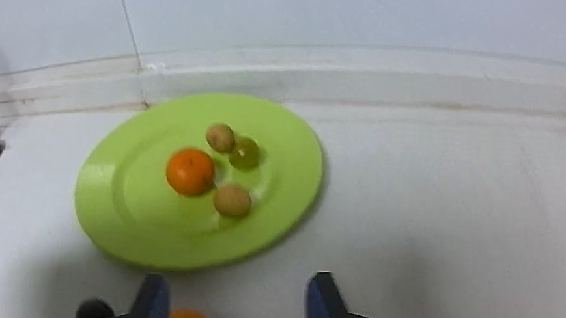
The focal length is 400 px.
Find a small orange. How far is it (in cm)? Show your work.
Pixel: (190, 166)
Edges: (165, 172), (214, 172)
Size in the image = 214 - 165 = 49 px
Real size ≈ 4.1 cm
Depth = focal length * real size / size in the image = 400 * 4.1 / 49 = 33.5 cm
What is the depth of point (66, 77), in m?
0.470
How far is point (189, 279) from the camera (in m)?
0.287
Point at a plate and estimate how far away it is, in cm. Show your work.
Pixel: (128, 208)
Edges: (75, 201), (321, 160)
Size in the image = sqrt((321 - 75)^2 + (201 - 160)^2) = 249 px
Real size ≈ 21.8 cm
Depth = focal length * real size / size in the image = 400 * 21.8 / 249 = 35.0 cm
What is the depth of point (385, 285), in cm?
26.3
